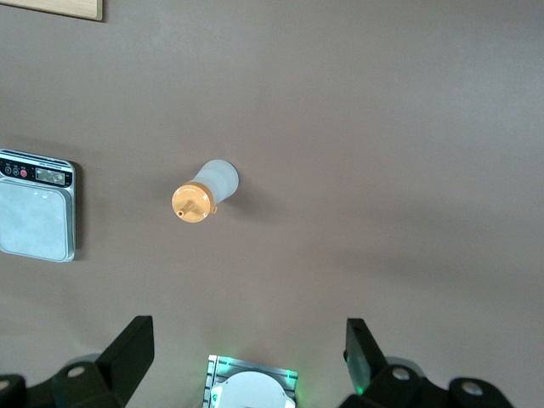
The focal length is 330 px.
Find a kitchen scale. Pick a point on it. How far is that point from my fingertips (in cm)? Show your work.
Where the fingertips would meet: pixel (252, 325), depth ≈ 16.4 cm
Kitchen scale: pixel (36, 183), depth ≈ 59.6 cm
Forward = object depth - fingertip depth = 59.6 - 16.4 = 43.2 cm
Right of the fingertips ≈ -42.3 cm
Down from the fingertips ≈ -10.0 cm
Distance = √(forward² + right² + down²) = √(43.2² + (-42.3)² + (-10.0)²) = 61.3 cm
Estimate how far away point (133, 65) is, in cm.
54.4
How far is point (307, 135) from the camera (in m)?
0.555
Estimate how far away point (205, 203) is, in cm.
43.5
